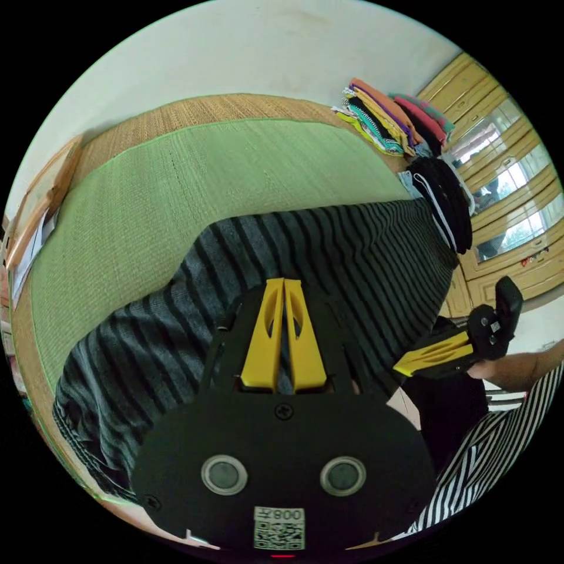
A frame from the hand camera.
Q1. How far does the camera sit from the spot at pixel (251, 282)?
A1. The camera is 185 millimeters from the spot at pixel (251, 282).

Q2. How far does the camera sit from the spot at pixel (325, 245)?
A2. The camera is 235 millimeters from the spot at pixel (325, 245).

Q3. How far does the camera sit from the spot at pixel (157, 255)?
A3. The camera is 185 millimeters from the spot at pixel (157, 255).

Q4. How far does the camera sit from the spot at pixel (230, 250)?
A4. The camera is 179 millimeters from the spot at pixel (230, 250).

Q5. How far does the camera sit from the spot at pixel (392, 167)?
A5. The camera is 506 millimeters from the spot at pixel (392, 167).

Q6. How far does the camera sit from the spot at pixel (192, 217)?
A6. The camera is 212 millimeters from the spot at pixel (192, 217).

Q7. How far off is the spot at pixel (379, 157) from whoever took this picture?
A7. That's 486 millimeters.

